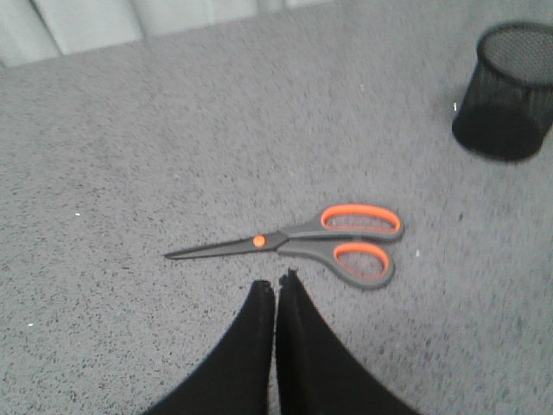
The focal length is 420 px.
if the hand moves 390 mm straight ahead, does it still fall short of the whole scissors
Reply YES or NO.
NO.
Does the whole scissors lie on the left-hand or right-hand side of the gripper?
right
